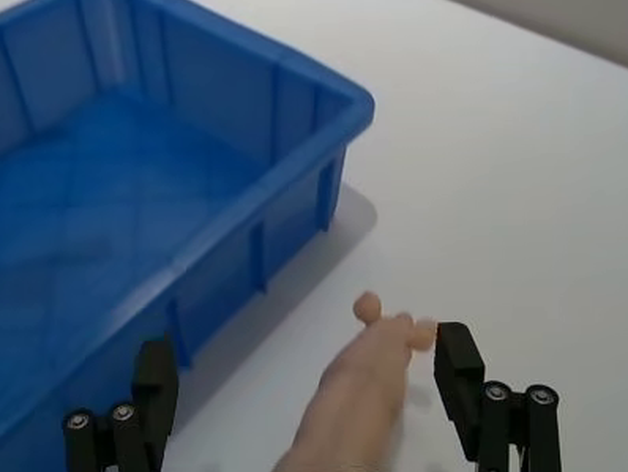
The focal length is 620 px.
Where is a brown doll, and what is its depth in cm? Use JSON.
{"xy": [344, 433], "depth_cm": 18.7}
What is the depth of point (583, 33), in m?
0.428
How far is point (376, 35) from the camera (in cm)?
42.8
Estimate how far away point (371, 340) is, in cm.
21.8
